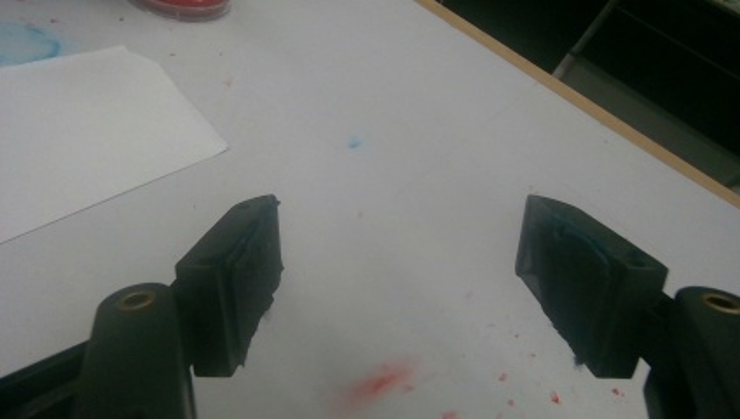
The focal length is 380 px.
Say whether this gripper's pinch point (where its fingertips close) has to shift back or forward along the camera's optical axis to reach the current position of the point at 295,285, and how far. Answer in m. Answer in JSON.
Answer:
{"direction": "forward", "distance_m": 0.062}

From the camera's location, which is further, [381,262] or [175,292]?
[381,262]

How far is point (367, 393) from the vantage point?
0.15 metres

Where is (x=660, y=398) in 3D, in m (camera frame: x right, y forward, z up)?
(0.050, 0.064, -0.032)

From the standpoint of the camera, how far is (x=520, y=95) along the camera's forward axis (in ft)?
1.25

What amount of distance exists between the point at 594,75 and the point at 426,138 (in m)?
1.53

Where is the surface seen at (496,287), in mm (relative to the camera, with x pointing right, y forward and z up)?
(71, 210, -43)

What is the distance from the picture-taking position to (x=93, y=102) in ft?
0.68

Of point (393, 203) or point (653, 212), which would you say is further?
point (653, 212)

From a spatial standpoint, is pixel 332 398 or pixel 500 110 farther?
pixel 500 110

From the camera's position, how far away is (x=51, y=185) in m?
0.17

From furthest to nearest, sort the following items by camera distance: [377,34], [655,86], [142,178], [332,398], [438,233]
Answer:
[655,86] > [377,34] > [438,233] > [142,178] > [332,398]

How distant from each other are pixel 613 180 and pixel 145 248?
352 mm

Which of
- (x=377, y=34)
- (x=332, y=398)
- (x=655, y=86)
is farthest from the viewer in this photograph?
(x=655, y=86)

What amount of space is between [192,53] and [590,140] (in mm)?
351

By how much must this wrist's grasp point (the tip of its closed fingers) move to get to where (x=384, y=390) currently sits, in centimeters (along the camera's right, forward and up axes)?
(-0.2, 4.4, -6.8)

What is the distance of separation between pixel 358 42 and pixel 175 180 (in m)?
0.23

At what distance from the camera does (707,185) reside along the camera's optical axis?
1.335 feet

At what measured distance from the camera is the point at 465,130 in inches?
12.03

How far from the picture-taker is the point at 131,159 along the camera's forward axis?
191mm

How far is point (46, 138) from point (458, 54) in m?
0.35

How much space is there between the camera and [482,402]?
16.5 cm

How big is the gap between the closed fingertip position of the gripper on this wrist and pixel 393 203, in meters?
0.12

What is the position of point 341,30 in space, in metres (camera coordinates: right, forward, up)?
(-0.026, 0.350, 0.165)

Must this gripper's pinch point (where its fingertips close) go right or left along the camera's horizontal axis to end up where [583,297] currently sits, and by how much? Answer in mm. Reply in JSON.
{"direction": "right", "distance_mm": 34}

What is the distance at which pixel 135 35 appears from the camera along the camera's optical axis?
0.838 feet

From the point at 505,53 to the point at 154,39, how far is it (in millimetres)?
384
